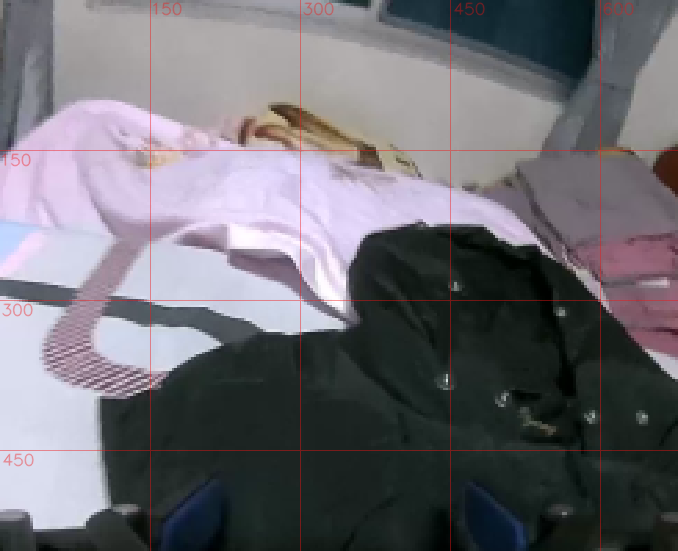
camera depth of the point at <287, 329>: 0.361m.
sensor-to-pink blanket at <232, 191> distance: 0.618m.
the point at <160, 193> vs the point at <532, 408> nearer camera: The point at <532, 408>.
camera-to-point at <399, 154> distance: 1.484m.
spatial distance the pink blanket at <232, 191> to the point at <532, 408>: 0.435m.
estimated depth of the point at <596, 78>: 1.605m.
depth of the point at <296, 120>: 1.377m.
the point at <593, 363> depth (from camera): 0.360m.
